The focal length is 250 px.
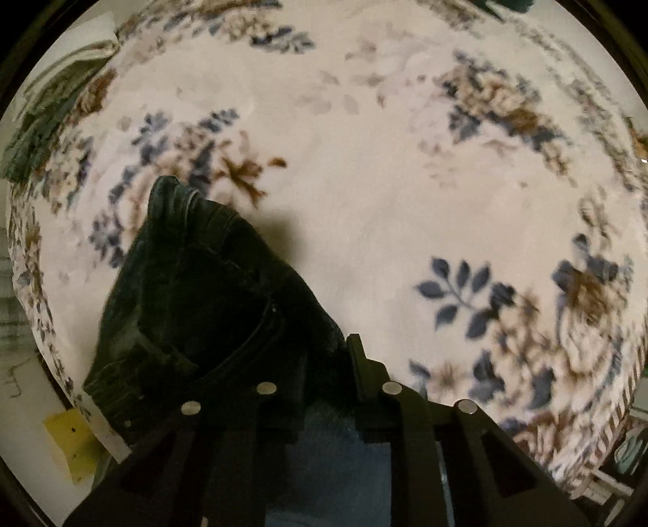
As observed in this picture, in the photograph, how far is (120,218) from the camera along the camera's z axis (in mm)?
181

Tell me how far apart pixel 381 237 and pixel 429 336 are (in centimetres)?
7.8

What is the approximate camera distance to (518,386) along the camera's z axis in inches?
5.95

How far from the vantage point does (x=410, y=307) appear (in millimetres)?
163

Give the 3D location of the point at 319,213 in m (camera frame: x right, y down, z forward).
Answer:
(-0.002, -0.044, 0.173)

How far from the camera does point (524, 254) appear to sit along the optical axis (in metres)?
0.166

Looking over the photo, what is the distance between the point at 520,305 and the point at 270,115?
27.2cm

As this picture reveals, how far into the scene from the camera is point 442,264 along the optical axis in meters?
0.166

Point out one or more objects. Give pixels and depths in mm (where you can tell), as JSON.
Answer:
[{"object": "dark pants", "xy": [195, 292]}, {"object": "floral blanket", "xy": [365, 203], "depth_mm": 172}]

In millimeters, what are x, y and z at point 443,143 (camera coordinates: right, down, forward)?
(106, -115, 176)

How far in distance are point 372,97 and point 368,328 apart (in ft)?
0.656

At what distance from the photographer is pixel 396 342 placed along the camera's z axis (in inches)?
6.37

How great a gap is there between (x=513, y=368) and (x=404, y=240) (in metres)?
0.147

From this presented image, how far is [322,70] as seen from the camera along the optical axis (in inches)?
7.29

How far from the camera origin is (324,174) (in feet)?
0.576
